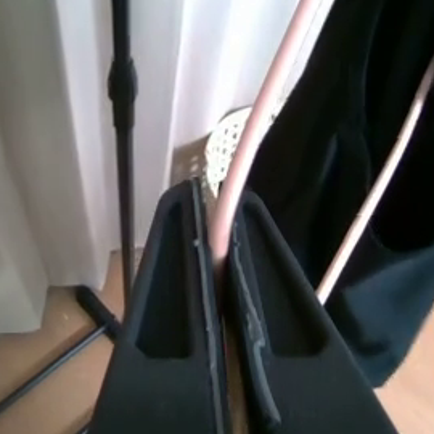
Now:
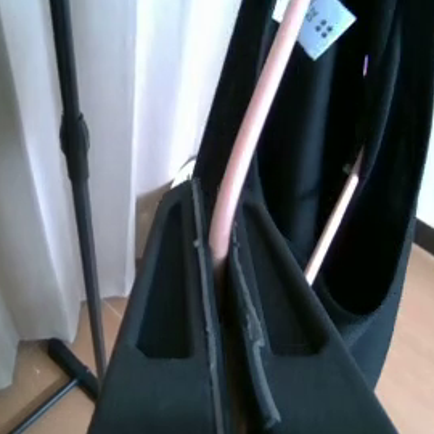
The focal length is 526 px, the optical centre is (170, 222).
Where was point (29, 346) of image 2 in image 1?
[59, 292]
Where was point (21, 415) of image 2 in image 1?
[49, 358]
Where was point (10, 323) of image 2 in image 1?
[41, 269]
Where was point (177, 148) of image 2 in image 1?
[219, 101]
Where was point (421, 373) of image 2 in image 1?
out of view
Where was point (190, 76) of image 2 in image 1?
[238, 24]
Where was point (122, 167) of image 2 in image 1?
[162, 118]
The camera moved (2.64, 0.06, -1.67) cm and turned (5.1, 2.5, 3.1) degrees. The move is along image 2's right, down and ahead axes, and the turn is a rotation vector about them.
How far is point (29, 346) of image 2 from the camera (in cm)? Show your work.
Same point in image 1: (59, 292)
Lens distortion: small
With the camera's turn undone = (59, 292) rotated by (-5.1, -2.5, -3.1) degrees = (38, 348)
Shift in x = 38 - 29 = 9 px, too small to triangulate
Depth by eye ≈ 132.3 cm
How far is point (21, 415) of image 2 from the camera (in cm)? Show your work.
Same point in image 1: (49, 358)
Lens distortion: small
With the camera's turn undone = (49, 358) rotated by (-5.1, -2.5, -3.1) degrees = (30, 418)
Shift in x = 30 - 21 = 9 px, too small to triangulate
Depth by eye ≈ 120.6 cm
